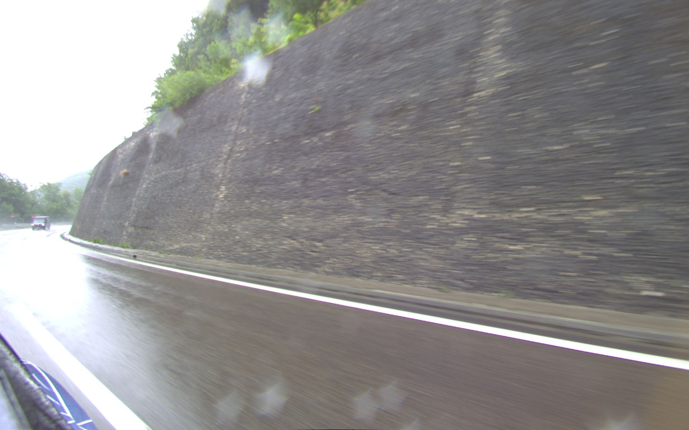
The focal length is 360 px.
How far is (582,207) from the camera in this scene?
5703 millimetres

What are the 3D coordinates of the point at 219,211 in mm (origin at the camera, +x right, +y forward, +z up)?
(-4449, 13357, 62)

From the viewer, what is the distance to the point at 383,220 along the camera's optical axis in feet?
26.9

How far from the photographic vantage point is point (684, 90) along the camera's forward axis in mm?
5249

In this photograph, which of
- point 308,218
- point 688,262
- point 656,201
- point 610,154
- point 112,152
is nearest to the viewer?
point 688,262

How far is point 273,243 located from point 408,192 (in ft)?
14.8

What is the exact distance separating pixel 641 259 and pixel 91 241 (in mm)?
31559

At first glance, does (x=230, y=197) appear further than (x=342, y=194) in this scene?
Yes

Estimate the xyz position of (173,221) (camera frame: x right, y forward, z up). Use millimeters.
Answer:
(-7504, 16219, -329)

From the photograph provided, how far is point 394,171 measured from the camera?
8.34 meters

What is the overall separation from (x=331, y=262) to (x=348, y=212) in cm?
128

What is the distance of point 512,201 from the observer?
643cm

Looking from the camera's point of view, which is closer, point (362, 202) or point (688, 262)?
point (688, 262)

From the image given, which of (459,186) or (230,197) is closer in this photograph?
(459,186)

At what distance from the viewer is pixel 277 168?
1160cm

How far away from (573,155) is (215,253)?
35.8 ft

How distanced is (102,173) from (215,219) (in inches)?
1062

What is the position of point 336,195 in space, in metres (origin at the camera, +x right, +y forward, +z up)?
(-0.08, 9.46, 0.48)

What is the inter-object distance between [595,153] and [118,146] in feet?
117

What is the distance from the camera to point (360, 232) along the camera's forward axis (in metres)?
8.61

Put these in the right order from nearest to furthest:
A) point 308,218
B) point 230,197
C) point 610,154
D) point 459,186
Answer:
point 610,154 → point 459,186 → point 308,218 → point 230,197

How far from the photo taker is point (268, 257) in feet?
34.6

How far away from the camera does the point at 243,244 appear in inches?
461
